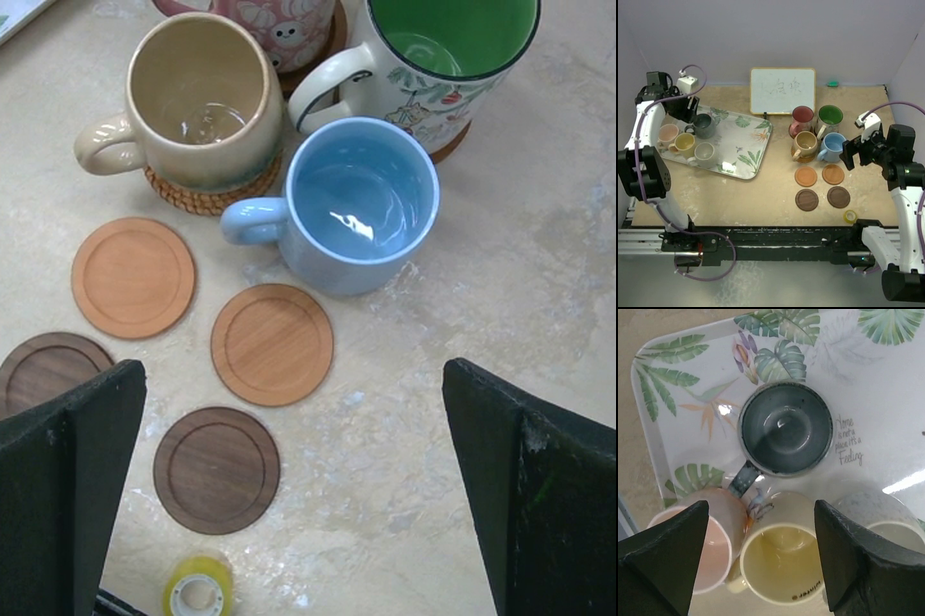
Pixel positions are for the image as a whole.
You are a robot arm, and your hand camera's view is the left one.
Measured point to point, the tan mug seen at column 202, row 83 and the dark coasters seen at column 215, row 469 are two hundred seventy-two millimetres apart.
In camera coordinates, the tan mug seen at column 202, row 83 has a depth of three hundred fifty millimetres.
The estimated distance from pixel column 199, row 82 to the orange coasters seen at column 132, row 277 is one hundred forty-five millimetres.
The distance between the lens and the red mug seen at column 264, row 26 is three hundred twenty-six millimetres.
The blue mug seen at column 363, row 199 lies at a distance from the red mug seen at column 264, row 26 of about one hundred thirty-five millimetres.
